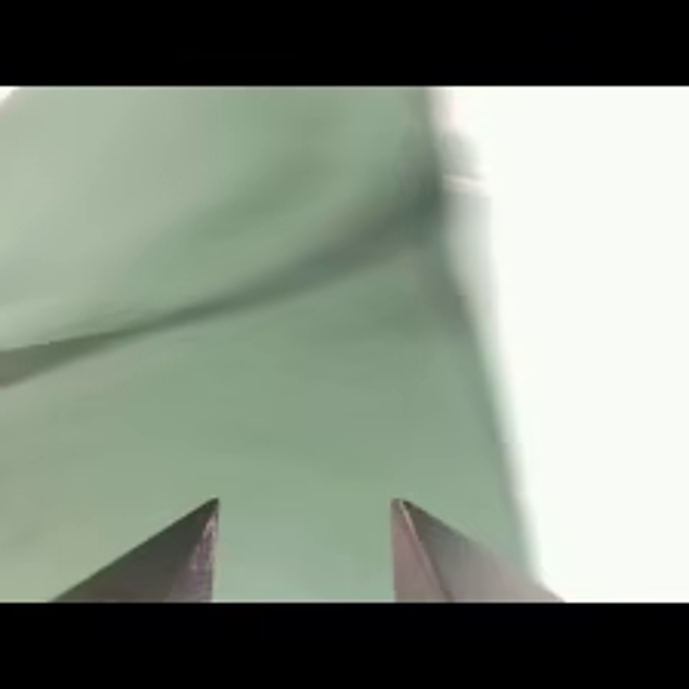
How far is the surface at (19,364) from me, looking through this camera?
Answer: It's 43.5 cm away.
Am I right that the surface at (469,392) is closer to the camera than the surface at (38,456), or not?
Answer: yes
Note to self: check how much farther the surface at (244,484) is from the camera than the surface at (404,109).
Answer: Just about 7.8 cm.
What distance is the surface at (302,382) from the camera at?
Answer: Approximately 31.8 cm.
Depth to the surface at (379,376), please.
Answer: Close to 29.3 cm.
